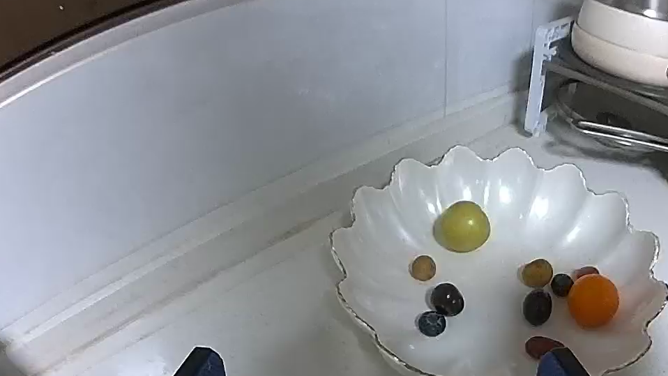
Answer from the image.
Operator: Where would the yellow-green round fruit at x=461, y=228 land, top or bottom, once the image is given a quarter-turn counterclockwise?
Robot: top
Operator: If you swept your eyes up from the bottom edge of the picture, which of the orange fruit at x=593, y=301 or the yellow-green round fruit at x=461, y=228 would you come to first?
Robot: the orange fruit
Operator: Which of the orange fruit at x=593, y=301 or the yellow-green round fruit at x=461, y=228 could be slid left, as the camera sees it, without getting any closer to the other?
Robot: the yellow-green round fruit
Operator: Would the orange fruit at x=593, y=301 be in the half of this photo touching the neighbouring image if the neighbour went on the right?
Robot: yes
